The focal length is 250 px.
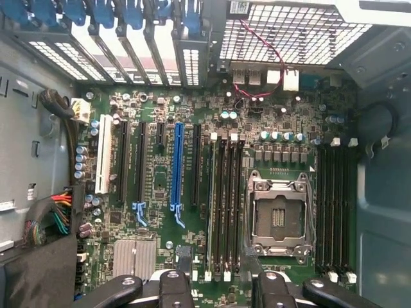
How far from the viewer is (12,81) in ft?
0.641

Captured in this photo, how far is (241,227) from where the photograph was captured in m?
0.284

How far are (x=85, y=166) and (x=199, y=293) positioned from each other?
0.631 feet

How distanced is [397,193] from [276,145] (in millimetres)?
123

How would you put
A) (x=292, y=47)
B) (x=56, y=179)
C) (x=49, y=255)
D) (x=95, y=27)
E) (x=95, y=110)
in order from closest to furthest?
(x=95, y=27), (x=49, y=255), (x=292, y=47), (x=56, y=179), (x=95, y=110)

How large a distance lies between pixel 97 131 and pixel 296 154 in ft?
0.740

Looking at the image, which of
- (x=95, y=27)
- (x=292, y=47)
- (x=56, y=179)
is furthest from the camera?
(x=56, y=179)

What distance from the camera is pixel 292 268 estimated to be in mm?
284

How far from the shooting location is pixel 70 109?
0.813 feet

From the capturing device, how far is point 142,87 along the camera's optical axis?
0.293m

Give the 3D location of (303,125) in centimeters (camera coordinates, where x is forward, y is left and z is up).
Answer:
(29.5, -11.5, 3.6)

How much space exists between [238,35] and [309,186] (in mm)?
181

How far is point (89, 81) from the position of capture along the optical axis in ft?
0.927

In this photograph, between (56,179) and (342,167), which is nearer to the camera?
(56,179)

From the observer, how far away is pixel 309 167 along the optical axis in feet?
0.957

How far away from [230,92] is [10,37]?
20.6 centimetres

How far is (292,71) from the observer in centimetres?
26.7

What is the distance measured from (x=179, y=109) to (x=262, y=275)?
22.1cm

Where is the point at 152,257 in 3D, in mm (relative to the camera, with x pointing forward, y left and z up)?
(276, 57, -110)

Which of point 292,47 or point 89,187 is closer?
point 292,47

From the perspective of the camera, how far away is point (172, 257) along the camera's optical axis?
28.2cm

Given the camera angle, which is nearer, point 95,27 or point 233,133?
point 95,27

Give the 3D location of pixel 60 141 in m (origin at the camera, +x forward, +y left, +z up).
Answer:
(0.265, 0.153, 0.016)
